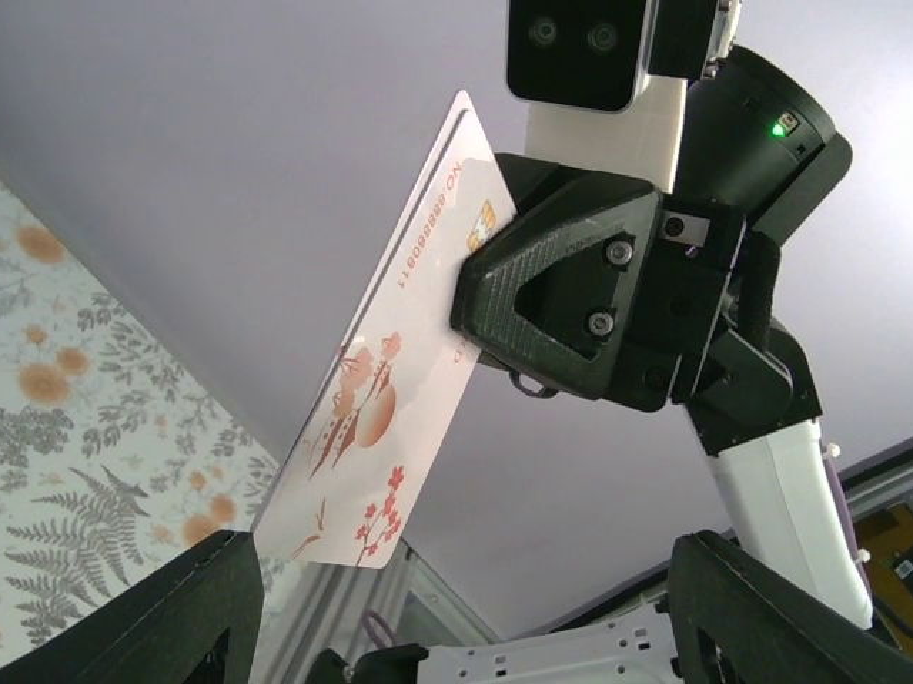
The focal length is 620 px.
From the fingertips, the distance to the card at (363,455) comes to 3.0 cm.
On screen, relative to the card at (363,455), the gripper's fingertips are lower.
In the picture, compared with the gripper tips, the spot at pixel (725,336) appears higher.
